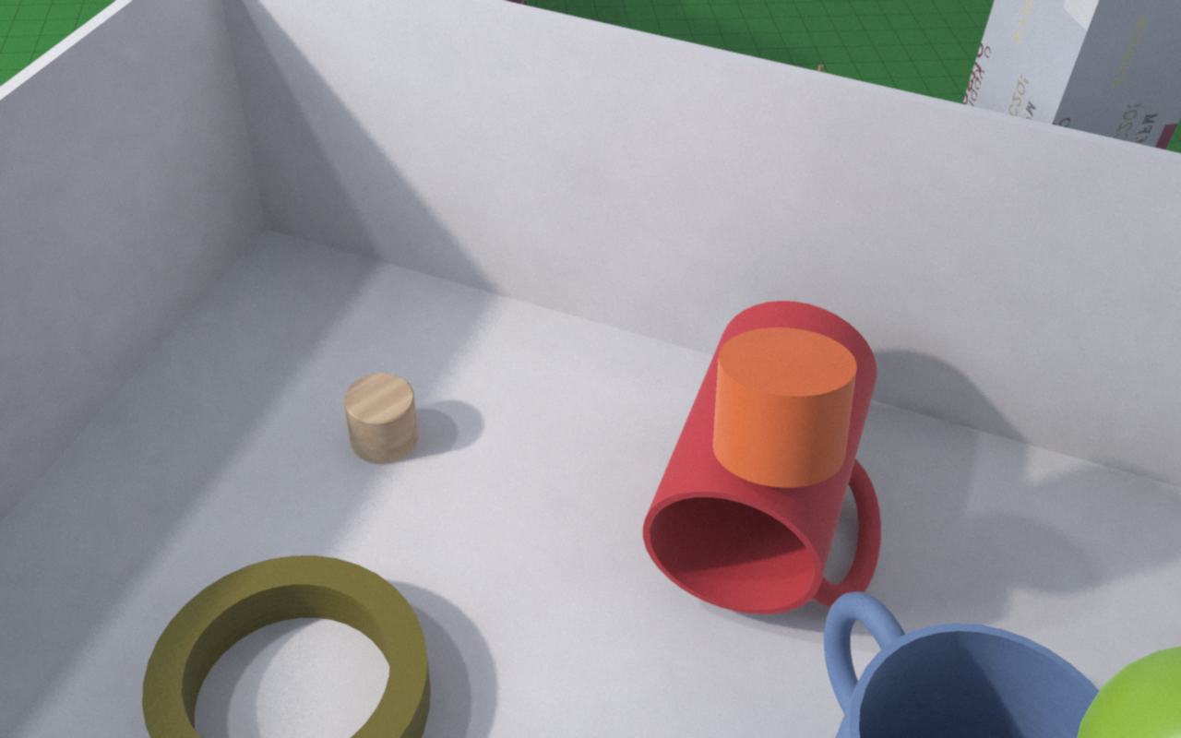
Input: how far away is the cylinder at column 381, row 418 from the camera in this shot
A rough figure will do. Reply in plain English.
Output: 53 centimetres from the camera.
Input: Can you estimate how far the mug at column 949, row 680 is from the spot at pixel column 180, row 285? A rough figure will do. Reply in plain English.
Output: Close to 41 centimetres.
Input: Let me know the depth of the mug at column 949, row 680. A rough figure will do. Reply in plain English.
Output: 42 centimetres.
Input: Is the spot at pixel column 966, row 472 farther from the camera than the spot at pixel column 267, row 620, or is it the other way around? Reply in plain English.
Output: The spot at pixel column 966, row 472, it's more distant.
